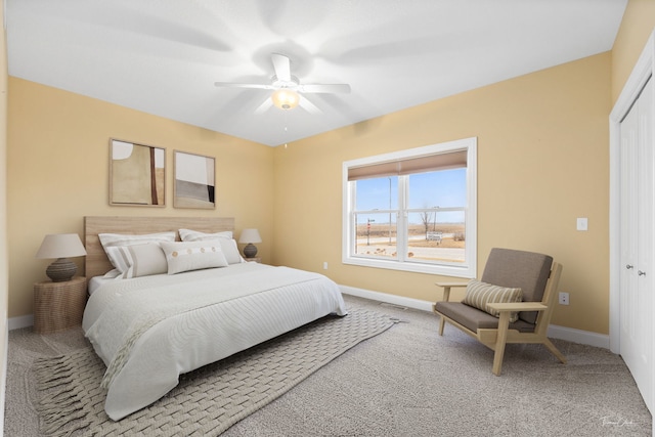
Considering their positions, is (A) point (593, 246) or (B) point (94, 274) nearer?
(A) point (593, 246)

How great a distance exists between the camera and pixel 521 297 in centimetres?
226

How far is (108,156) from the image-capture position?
339cm

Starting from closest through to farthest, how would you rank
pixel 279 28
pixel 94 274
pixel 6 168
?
1. pixel 279 28
2. pixel 6 168
3. pixel 94 274

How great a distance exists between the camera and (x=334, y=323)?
3.00m

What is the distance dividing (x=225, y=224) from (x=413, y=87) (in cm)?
335

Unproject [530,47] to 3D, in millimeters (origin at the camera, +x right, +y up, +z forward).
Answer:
(1773, 1492, 2393)

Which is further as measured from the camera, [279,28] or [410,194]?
[410,194]

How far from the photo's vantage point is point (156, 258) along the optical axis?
10.1ft

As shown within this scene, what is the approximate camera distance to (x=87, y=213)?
10.7 ft

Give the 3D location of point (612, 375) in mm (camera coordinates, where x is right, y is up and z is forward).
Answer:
(2072, -1138, 1992)

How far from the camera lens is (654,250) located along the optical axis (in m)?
1.48

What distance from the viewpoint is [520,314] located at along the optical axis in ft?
7.38

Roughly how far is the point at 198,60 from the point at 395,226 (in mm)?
3039

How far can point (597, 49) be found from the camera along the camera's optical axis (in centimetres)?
240

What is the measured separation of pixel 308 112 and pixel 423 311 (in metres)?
2.98

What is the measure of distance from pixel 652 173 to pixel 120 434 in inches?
123

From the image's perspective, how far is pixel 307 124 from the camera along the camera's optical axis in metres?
4.16

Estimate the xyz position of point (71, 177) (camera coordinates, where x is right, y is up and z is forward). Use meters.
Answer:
(-2.93, 0.47, 3.13)

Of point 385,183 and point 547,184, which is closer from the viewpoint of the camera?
point 547,184

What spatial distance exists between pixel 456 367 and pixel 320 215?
9.70ft

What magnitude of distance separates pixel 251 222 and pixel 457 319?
145 inches

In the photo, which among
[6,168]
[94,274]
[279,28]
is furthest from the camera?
[94,274]
